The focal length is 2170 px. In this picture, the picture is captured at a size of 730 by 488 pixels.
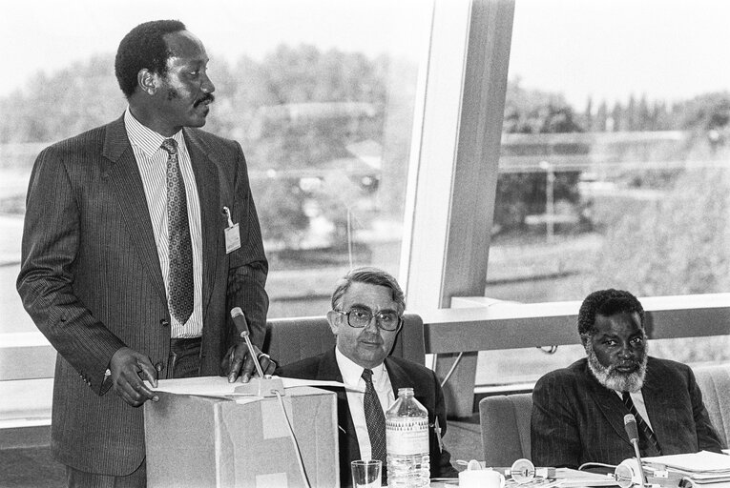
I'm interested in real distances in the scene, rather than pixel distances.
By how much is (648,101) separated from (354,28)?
243 cm

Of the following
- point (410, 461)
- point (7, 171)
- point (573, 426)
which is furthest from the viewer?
point (7, 171)

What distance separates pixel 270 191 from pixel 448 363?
1.44 m

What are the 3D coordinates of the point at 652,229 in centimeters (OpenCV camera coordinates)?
(176, -9, 1335)

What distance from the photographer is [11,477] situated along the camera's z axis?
9922 millimetres

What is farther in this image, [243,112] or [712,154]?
[712,154]

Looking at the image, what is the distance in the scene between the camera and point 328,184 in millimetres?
11711

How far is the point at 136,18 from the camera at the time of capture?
10.4 metres

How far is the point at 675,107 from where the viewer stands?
43.0ft

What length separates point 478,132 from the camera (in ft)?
36.5

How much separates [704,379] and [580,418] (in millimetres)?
969

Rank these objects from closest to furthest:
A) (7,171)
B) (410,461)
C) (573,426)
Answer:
1. (410,461)
2. (573,426)
3. (7,171)

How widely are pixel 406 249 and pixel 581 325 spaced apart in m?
4.91

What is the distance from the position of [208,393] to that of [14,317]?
22.4ft

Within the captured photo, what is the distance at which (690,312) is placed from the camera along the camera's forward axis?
1145 cm

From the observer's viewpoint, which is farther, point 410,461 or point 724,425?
point 724,425

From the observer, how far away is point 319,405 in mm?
3979

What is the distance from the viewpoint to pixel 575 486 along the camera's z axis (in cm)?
491

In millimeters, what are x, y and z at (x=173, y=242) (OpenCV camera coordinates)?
(-435, -3, 4930)

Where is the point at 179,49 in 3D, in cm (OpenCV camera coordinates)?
(-43, -46, 507)

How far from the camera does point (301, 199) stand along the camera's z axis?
38.2ft

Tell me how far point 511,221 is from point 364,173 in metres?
1.30

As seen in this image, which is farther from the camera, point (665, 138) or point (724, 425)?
point (665, 138)
